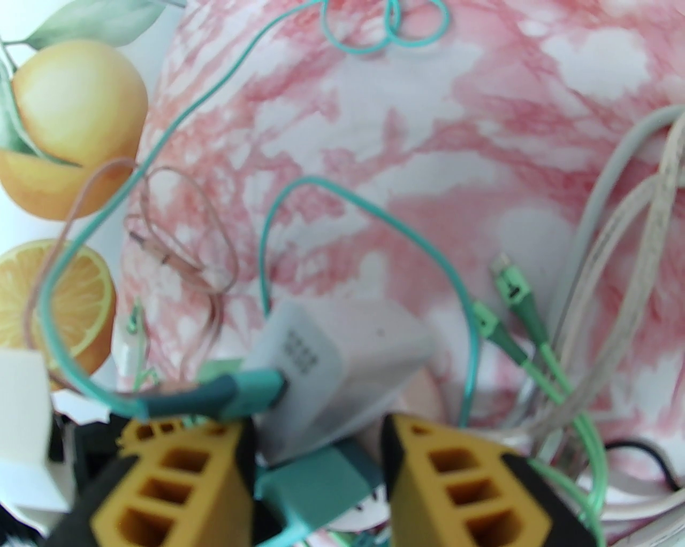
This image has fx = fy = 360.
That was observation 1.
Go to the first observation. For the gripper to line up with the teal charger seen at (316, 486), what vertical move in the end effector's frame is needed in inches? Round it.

down 1 in

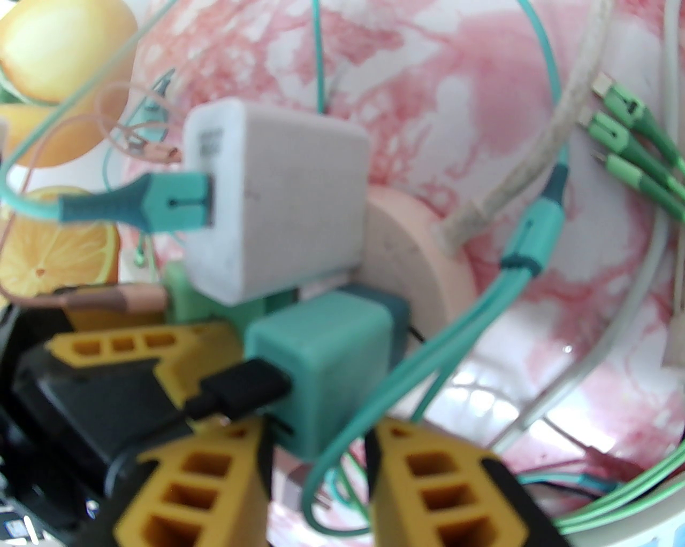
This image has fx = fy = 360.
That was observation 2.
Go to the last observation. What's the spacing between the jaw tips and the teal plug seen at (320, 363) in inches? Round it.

1 in

